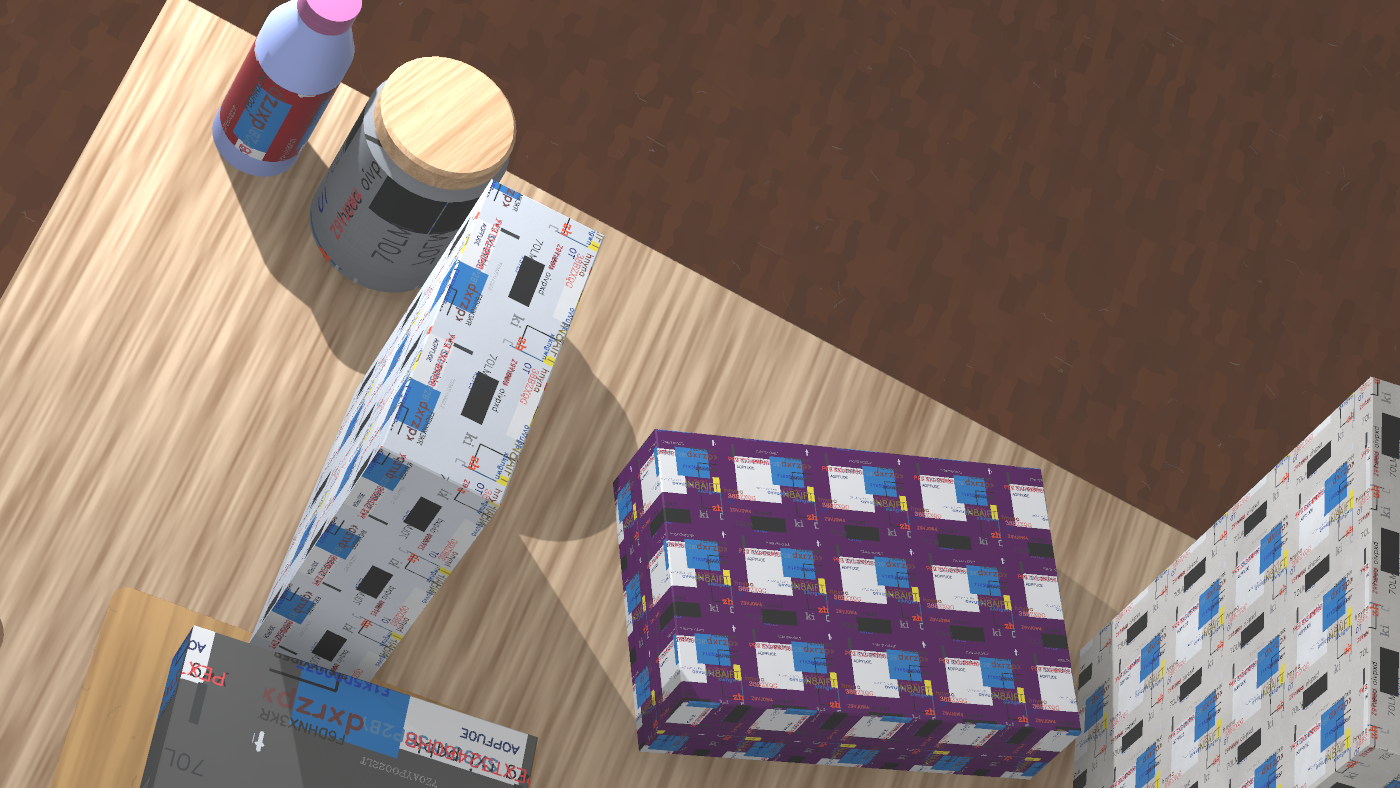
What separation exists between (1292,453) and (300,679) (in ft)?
1.62

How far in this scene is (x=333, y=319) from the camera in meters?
2.08

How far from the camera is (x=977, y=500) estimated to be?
6.900ft

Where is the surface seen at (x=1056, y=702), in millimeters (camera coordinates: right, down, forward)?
(182, 157, 2060)

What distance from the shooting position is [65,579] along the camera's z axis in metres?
1.95

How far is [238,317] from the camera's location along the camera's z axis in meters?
2.06

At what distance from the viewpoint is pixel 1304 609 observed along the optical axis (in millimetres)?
1909

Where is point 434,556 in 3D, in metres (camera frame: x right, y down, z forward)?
(-0.122, 0.075, 1.859)

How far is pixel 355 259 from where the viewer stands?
6.804 ft

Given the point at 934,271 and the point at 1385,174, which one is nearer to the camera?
the point at 934,271

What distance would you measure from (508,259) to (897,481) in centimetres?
30.6

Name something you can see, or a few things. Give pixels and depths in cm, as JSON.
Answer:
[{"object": "bottle", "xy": [285, 84], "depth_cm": 203.6}, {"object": "box", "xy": [430, 436], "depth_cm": 181.4}]

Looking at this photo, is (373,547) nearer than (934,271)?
Yes

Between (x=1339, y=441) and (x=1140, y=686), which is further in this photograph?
(x=1140, y=686)

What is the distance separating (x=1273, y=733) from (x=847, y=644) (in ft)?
0.77

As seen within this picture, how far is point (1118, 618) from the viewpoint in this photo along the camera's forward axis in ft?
6.96

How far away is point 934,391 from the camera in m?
3.18

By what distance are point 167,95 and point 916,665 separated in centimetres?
49.1
